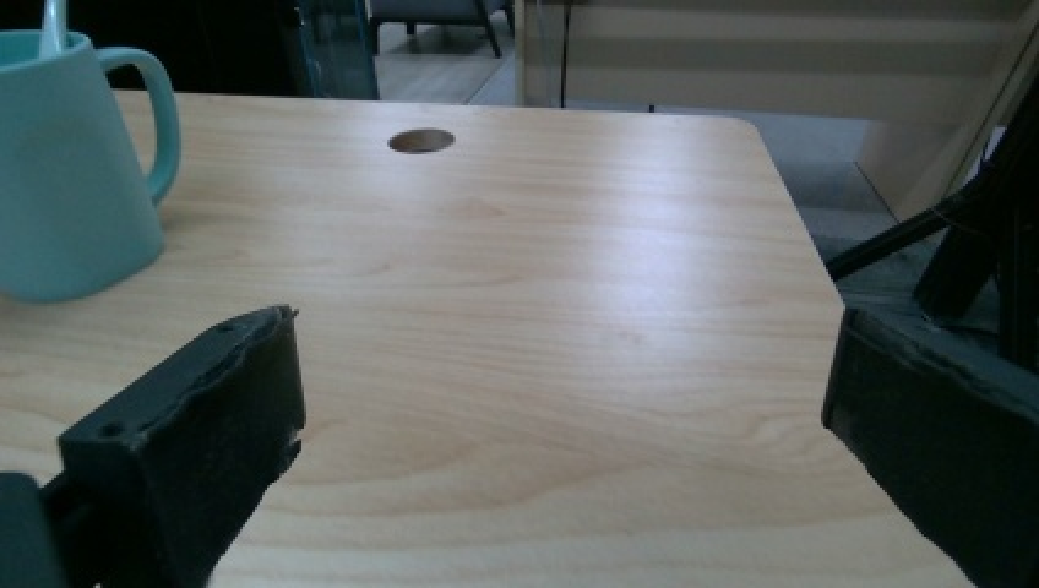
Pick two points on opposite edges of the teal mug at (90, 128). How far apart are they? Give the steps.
Actual span ≈ 11.1 cm
Opposite edges: (90, 40), (90, 292)
Span in pixels = 292 - 40 = 252 px
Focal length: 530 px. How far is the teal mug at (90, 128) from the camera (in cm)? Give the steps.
Depth = focal length * actual span / span in pixels = 530 * 11.1 / 252 = 23.3 cm
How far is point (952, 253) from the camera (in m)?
1.11
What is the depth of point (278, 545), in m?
0.15
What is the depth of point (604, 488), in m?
0.17
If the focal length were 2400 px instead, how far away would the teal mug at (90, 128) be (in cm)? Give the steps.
Depth = focal length * actual span / span in pixels = 2400 * 11.1 / 252 = 105.7 cm
